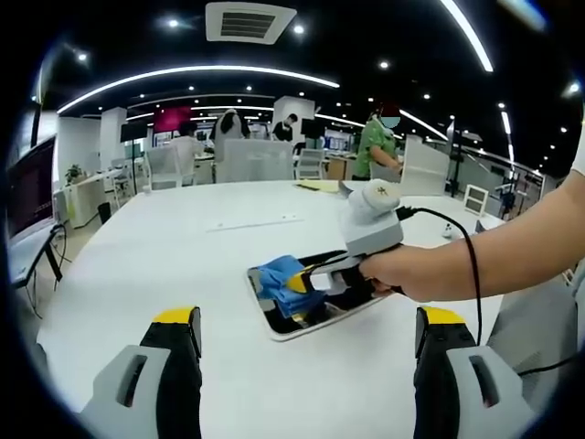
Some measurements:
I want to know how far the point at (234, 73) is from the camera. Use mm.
The depth is 3557 mm.
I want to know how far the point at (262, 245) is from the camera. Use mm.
The depth is 438 mm.
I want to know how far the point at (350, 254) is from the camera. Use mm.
The depth is 207 mm.
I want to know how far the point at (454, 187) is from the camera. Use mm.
The depth is 1607 mm.
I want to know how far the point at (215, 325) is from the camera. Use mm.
The depth is 224 mm.
